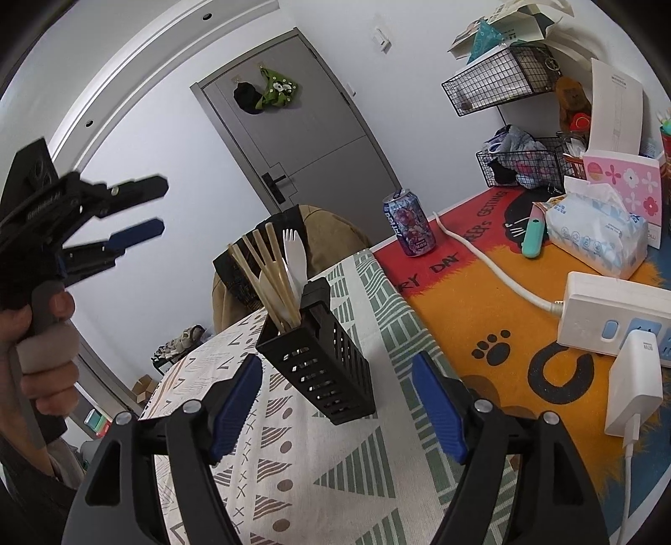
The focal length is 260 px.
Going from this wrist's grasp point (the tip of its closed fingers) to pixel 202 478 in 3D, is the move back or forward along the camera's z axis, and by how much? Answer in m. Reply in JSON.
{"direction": "back", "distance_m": 0.085}

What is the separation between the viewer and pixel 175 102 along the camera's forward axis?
1.235 metres

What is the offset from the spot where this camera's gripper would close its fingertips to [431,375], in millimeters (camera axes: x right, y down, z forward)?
(38, -1, -34)

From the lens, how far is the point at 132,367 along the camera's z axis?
204.9cm

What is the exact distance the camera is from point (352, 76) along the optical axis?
112.7 cm

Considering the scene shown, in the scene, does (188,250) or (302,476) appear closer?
(302,476)

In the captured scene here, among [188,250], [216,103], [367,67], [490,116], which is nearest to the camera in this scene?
[490,116]

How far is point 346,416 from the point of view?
22.9cm

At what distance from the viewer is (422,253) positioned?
1.422 ft

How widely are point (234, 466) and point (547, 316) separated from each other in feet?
1.288

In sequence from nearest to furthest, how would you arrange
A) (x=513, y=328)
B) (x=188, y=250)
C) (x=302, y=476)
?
(x=302, y=476) < (x=513, y=328) < (x=188, y=250)

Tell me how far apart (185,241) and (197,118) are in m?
0.929

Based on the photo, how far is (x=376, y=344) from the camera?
303 millimetres

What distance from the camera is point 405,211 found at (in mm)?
399

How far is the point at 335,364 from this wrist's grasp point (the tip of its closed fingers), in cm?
7.5

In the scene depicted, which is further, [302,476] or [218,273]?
[218,273]

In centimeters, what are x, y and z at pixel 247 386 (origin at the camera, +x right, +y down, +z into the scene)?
(-3.4, 3.9, 9.1)

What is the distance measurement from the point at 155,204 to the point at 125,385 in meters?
2.032

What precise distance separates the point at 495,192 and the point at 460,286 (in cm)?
35.0

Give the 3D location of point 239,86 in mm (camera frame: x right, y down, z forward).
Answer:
(-645, -1354, 1249)

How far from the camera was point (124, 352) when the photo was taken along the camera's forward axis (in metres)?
1.970

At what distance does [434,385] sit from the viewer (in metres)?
0.090

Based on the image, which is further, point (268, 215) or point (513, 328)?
point (268, 215)

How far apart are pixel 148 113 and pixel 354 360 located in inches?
87.78

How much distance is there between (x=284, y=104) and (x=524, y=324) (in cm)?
178.9

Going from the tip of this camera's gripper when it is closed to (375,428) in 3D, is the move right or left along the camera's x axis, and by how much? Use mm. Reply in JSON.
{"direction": "right", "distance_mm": 35}

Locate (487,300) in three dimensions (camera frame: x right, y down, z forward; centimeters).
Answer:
(18.4, 1.6, 27.2)
